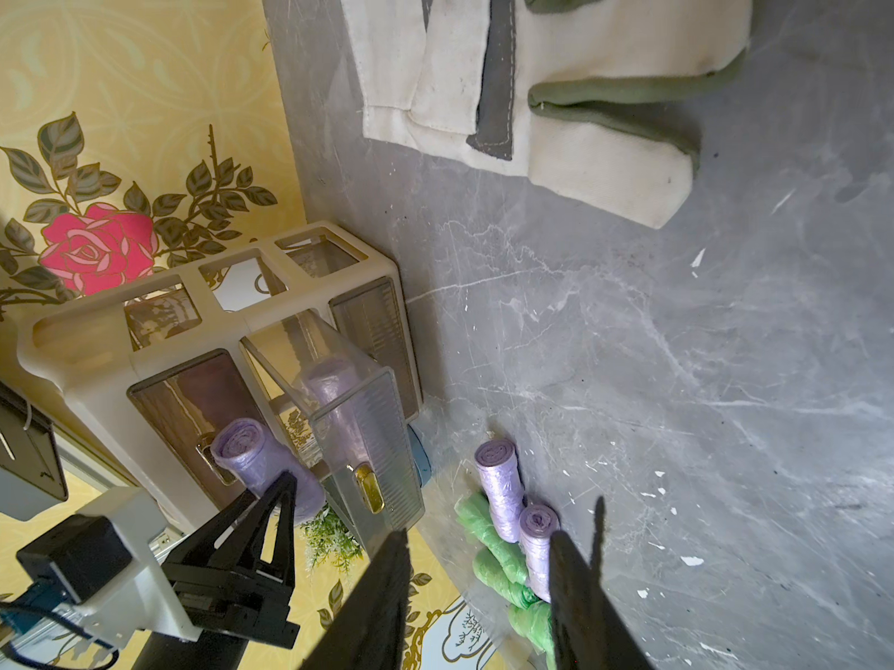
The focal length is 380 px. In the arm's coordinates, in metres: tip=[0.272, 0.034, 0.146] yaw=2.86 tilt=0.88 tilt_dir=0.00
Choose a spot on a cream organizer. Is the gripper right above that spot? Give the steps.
Cream organizer: pixel (265, 331)
Going straight down, the gripper lands at: (717, 320)
Error right in the image ≈ -0.274 m
Error up in the image ≈ -0.100 m
Image right, in the arm's axes = (cos(yaw), sin(yaw)) = (cos(2.86), sin(2.86)) = (-0.961, 0.278)
Image up, in the arm's axes = (-sin(yaw), cos(yaw)) = (-0.278, -0.961)
Move = error right × image right + error up × image up = -0.274 × (-0.961, 0.278) + (-0.100) × (-0.278, -0.961) = (0.291, 0.020) m
Goal = tip + move = (0.272, 0.034) + (0.291, 0.020) = (0.563, 0.054) m
Distance to move = √(0.291² + 0.020²) = 0.292 m
Lined up (within 0.02 m)? 0.292 ≥ 0.02, so no
